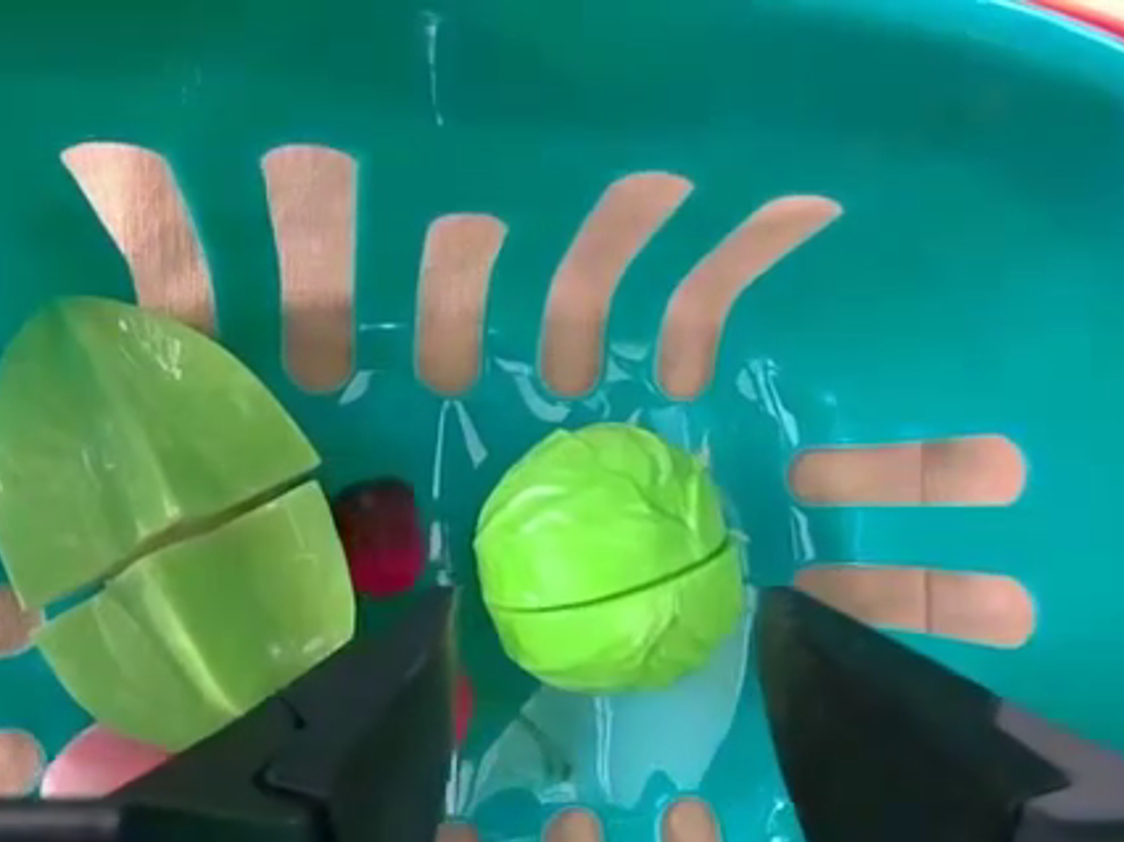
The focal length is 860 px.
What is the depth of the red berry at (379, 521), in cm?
17.1
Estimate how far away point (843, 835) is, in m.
0.084
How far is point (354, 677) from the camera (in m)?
0.078
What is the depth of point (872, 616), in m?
0.189
